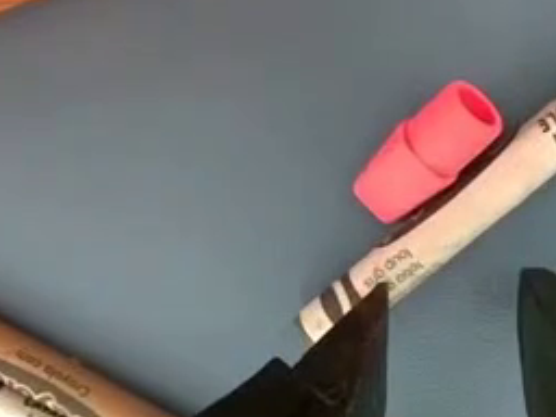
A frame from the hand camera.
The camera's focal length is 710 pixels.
| the spot at pixel column 90, row 363 or the spot at pixel column 468, row 122 in front | The spot at pixel column 468, row 122. |
| the white-wrapped crayon near column 546, row 161 distance from viewpoint | 9.6 centimetres. |
| depth to the spot at pixel column 294, row 224 | 11.5 centimetres. |
| shallower of the spot at pixel column 348, row 190 and the spot at pixel column 16, row 287 | The spot at pixel column 348, row 190. |
